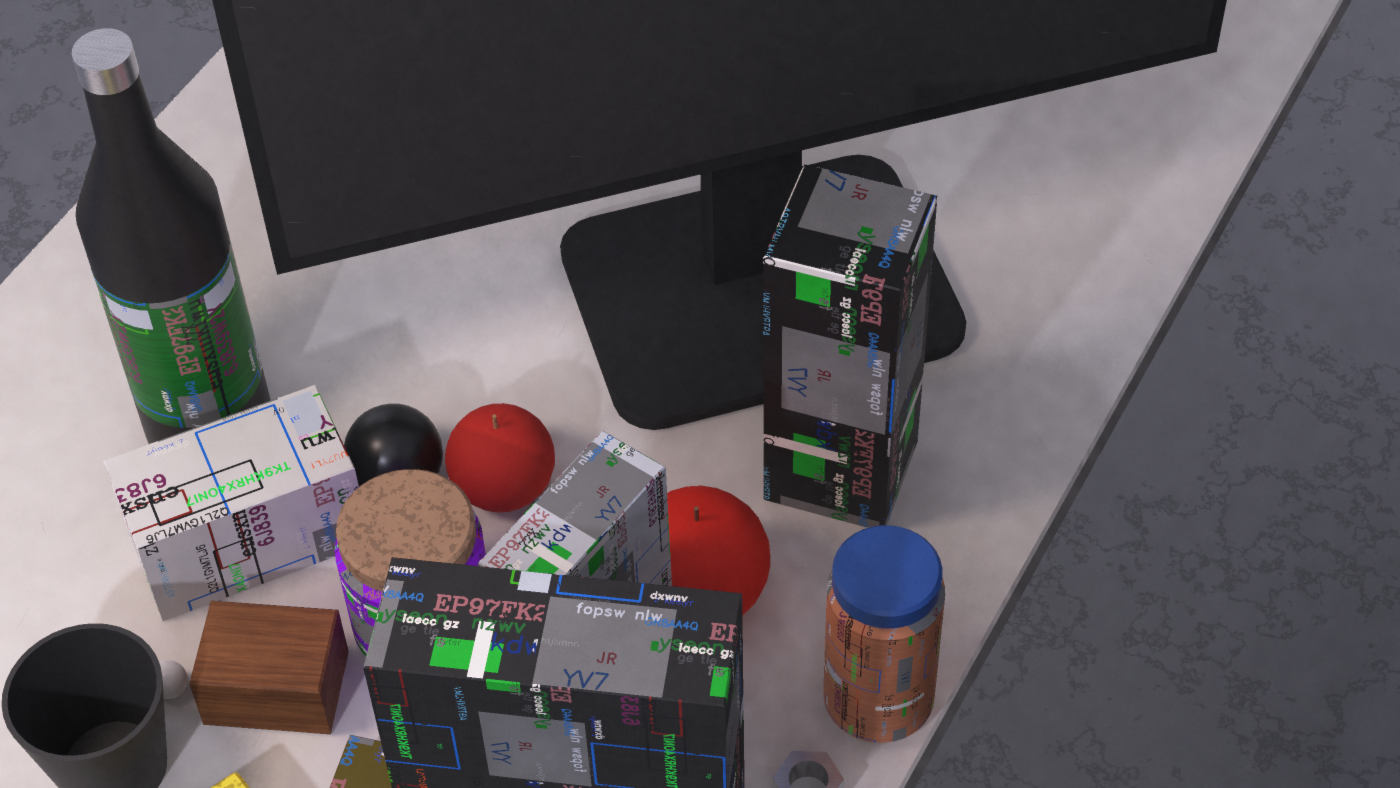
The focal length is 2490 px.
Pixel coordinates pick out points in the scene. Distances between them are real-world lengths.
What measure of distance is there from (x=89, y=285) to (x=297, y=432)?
9.62 inches

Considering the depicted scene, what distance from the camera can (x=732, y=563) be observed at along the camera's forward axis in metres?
1.329

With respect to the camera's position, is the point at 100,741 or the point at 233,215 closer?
the point at 100,741

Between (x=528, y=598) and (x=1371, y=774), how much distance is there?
1.130 meters

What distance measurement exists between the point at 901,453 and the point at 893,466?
2.0cm

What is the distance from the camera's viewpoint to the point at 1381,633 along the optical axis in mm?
2137

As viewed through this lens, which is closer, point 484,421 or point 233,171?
point 484,421

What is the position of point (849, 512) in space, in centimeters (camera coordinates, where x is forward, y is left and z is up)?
(141.2, -8.5, -6.7)

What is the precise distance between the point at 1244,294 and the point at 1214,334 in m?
0.060

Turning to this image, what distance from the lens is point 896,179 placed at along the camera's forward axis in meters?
1.570

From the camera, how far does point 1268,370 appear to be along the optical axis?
2.316 metres

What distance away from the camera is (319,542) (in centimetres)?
139.6

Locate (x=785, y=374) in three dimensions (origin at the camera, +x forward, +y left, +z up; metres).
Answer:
(1.333, -0.046, 0.010)

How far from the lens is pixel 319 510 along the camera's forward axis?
4.511 feet

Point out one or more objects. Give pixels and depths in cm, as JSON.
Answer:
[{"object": "box", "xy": [234, 500], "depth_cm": 134.8}, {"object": "monitor", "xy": [634, 113], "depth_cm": 136.9}]

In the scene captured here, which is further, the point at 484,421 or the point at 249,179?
the point at 249,179

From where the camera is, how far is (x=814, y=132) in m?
1.425

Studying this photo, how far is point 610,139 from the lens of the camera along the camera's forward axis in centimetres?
137.9
